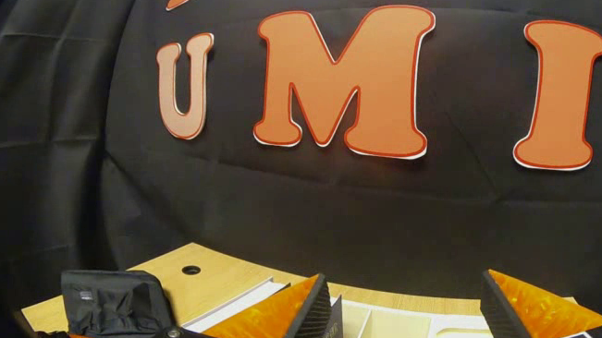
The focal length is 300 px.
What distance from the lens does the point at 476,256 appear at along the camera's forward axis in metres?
0.51

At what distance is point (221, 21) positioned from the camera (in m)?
0.68

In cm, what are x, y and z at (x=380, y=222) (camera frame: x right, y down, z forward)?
(16.0, 12.6, 58.9)

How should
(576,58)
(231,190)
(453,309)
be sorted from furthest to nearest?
(231,190) > (453,309) > (576,58)

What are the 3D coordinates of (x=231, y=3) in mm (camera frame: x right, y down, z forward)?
(-220, -475, 657)

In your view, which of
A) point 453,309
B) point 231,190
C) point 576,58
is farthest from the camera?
point 231,190

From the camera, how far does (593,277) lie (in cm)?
37.4

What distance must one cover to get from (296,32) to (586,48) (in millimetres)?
583

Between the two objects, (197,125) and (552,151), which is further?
(197,125)

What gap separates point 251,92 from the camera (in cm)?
66.6

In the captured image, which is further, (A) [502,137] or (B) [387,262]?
(B) [387,262]

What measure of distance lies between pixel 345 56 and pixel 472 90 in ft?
0.81

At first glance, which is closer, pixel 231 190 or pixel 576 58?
pixel 576 58

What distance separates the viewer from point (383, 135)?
52.7cm

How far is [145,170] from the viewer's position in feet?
3.25

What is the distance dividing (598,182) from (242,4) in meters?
0.92

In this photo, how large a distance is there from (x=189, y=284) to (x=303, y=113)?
0.56 m

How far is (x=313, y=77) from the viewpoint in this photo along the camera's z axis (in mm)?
571

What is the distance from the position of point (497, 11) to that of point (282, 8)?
0.46 meters

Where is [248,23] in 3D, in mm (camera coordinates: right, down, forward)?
(-154, -387, 638)

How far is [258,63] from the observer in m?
0.64

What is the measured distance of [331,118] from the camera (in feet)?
1.88

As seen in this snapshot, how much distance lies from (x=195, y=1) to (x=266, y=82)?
0.44m
